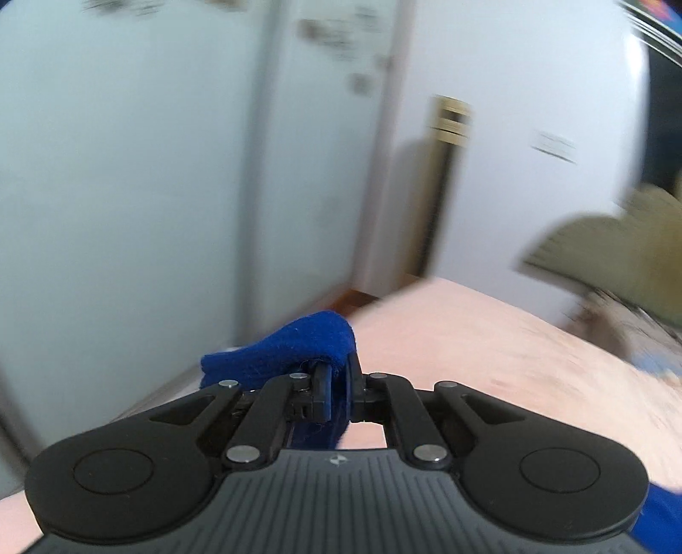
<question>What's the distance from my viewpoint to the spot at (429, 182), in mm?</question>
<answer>1072mm</answer>
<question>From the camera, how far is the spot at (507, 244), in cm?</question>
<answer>123.9cm</answer>
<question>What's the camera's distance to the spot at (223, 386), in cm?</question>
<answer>8.8cm</answer>
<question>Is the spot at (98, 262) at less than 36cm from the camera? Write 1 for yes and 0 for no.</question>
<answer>0</answer>
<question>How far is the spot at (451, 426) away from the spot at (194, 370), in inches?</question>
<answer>34.1in</answer>
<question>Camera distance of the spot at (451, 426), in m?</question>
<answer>0.075m</answer>
